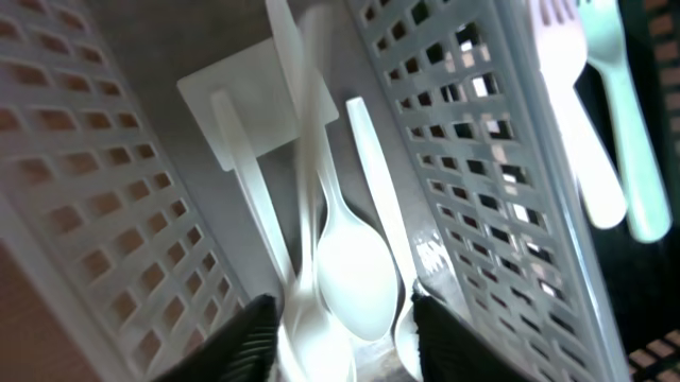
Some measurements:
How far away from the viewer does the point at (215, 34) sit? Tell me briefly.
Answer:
Maybe 152 millimeters.
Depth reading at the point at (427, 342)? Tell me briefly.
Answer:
82 millimeters from the camera.
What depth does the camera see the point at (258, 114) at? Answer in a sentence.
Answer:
I'd say 160 millimeters.
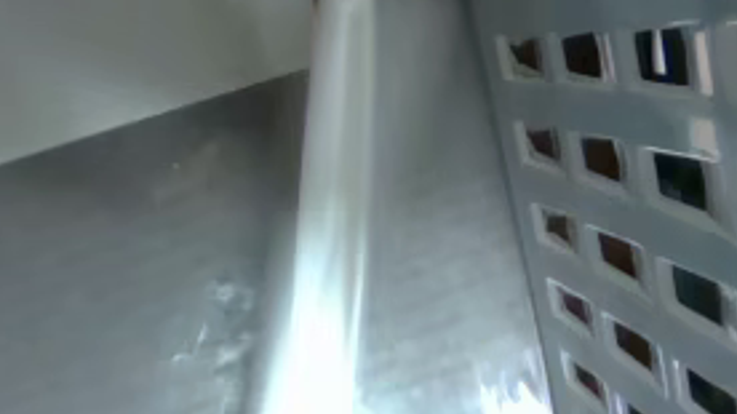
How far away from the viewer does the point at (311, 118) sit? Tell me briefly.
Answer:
Maybe 147 millimeters.
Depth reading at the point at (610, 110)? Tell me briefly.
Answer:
110 millimeters from the camera.
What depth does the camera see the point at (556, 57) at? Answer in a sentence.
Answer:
I'd say 121 millimeters.
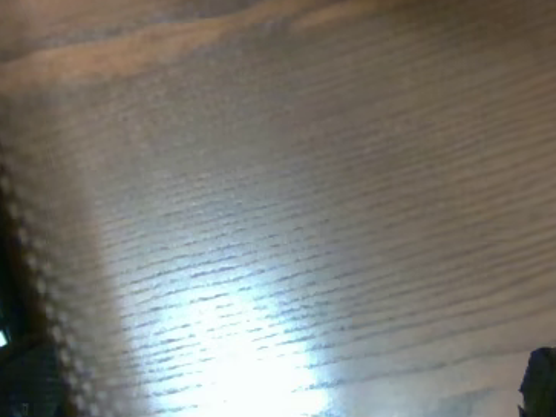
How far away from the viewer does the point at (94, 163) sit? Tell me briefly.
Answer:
Maybe 218 millimeters.
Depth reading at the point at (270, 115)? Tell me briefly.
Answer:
209 millimeters from the camera.
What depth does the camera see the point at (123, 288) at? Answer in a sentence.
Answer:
I'd say 230 millimeters.
